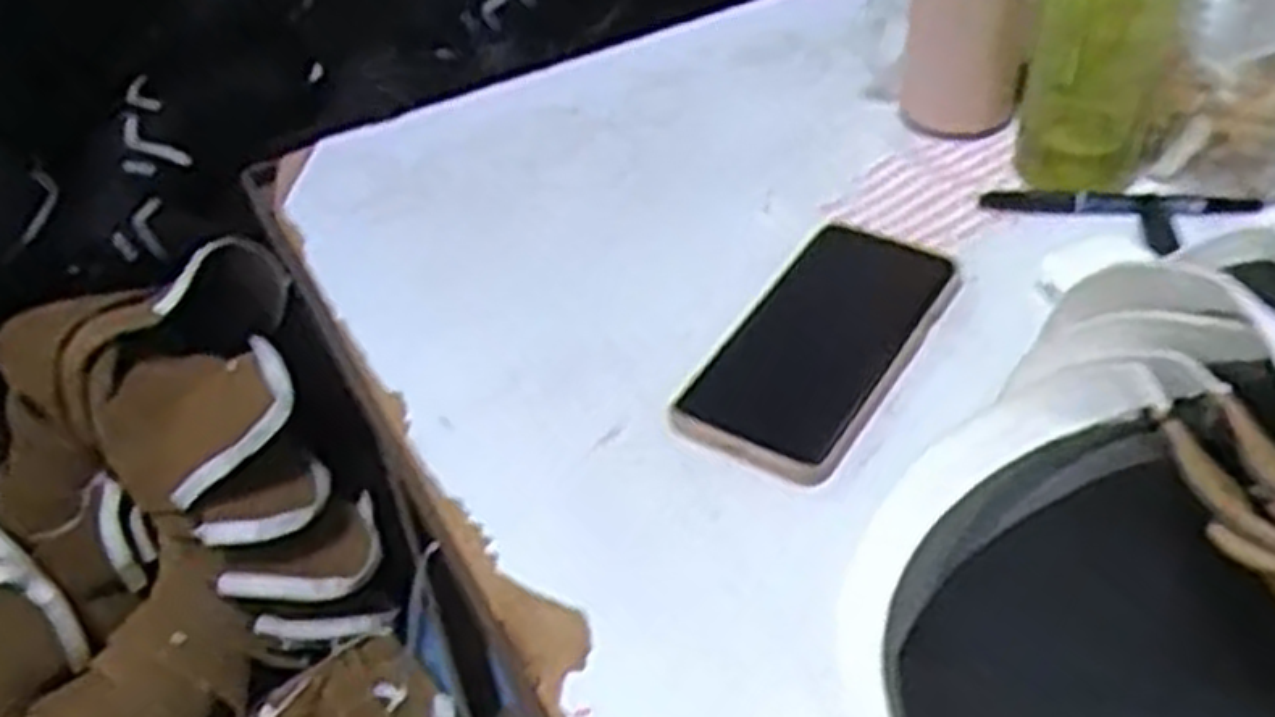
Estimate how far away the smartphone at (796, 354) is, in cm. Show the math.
Edges: (889, 238), (735, 458)
True size parallel to the image plane: about 12.5 cm
Size in the image = sqrt((889 - 735)^2 + (458 - 238)^2) = 269 px
Focal length: about 1230 px
Depth = focal length * true size / size in the image = 1230 * 12.5 / 269 = 57.2 cm
